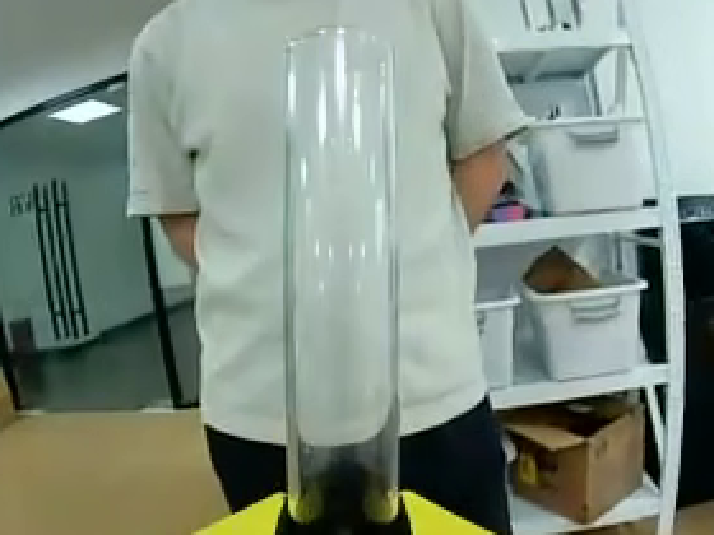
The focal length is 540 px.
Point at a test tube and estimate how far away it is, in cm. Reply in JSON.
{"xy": [340, 271], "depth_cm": 10.0}
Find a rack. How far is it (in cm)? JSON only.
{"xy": [575, 54], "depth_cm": 127.7}
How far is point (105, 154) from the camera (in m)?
3.27
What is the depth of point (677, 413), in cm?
127.2
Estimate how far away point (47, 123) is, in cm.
329.6
